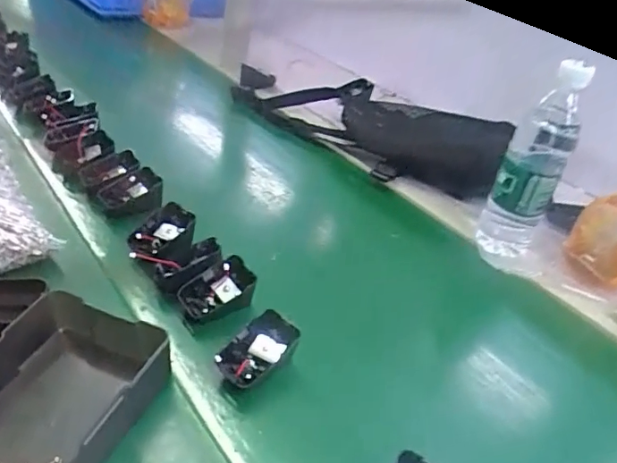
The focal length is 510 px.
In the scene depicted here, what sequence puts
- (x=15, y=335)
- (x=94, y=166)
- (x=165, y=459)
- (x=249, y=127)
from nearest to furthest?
(x=165, y=459) → (x=15, y=335) → (x=94, y=166) → (x=249, y=127)

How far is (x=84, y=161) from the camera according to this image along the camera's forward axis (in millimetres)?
638

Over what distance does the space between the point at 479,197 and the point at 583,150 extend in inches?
6.47

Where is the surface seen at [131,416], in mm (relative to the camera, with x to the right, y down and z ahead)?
(-130, 136, 379)

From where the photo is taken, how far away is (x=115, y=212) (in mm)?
588

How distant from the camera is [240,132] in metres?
1.05

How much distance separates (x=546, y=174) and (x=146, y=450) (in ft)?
1.54

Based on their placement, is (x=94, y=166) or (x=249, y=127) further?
(x=249, y=127)

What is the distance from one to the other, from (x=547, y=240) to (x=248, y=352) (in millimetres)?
409

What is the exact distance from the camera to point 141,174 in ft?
2.00

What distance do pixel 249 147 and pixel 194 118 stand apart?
0.13 m

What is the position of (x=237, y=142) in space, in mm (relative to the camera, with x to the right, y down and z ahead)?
(-152, -190, 1098)

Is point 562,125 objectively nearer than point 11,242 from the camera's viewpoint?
No

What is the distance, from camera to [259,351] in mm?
440

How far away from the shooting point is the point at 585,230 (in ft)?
1.99

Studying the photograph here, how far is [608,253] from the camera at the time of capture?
57.0 centimetres

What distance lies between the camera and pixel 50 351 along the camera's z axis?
1.390ft

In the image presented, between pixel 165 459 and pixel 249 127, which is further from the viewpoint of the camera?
pixel 249 127

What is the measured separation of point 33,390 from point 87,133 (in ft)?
1.21

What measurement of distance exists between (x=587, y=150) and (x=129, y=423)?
66.8cm

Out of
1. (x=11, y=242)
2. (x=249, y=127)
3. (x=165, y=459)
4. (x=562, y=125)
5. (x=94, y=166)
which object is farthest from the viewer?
(x=249, y=127)

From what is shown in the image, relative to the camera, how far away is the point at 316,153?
893mm

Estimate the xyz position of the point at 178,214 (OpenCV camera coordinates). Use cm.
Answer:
(-14.1, -1.8, 55.9)
